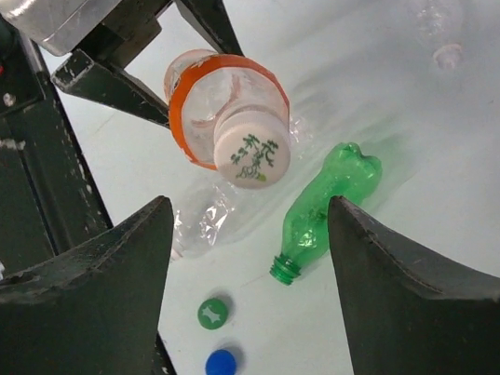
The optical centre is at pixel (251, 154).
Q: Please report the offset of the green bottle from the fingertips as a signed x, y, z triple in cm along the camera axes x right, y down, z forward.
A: (10.1, 0.3, 25.5)
